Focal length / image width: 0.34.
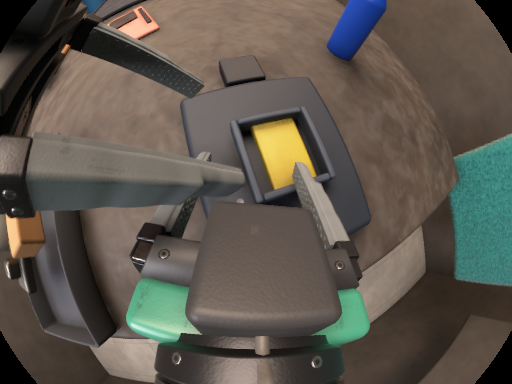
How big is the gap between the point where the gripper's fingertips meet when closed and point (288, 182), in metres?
0.04

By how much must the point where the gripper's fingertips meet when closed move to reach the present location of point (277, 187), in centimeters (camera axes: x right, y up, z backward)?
(2.5, -2.2, -1.1)

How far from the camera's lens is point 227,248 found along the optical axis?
3.7 centimetres

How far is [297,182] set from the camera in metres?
0.15

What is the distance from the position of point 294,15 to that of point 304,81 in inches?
13.79

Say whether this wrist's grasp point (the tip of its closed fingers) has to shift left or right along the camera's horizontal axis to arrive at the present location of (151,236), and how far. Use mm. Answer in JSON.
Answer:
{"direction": "left", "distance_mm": 45}

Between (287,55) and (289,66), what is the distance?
1.45 inches

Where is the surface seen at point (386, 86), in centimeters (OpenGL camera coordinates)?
(32.0, 25.9, -29.0)

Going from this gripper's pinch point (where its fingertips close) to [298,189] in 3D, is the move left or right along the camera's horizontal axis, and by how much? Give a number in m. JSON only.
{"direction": "right", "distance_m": 0.039}

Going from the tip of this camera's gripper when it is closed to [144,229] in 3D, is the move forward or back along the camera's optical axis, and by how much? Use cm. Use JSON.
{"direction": "back", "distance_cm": 9.6}

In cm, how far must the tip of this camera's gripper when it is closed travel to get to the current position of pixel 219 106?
9.5

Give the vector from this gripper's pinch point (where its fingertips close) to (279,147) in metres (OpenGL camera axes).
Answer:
(0.028, 0.021, -0.018)

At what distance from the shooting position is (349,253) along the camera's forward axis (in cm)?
7.6

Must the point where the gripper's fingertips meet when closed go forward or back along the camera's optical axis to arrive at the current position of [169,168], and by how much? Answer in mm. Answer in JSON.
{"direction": "back", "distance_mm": 113}

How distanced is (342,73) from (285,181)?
0.29m

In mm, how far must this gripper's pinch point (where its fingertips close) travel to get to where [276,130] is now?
54

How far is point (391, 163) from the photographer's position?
0.817 feet

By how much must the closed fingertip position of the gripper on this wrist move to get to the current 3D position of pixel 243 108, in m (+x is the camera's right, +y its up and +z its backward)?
(-0.012, 0.076, -0.033)

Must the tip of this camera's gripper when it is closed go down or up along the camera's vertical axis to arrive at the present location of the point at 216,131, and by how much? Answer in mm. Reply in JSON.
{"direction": "up", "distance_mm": 43}

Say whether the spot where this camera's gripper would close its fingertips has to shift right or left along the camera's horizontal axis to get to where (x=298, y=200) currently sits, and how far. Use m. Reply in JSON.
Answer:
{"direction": "right", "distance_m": 0.049}
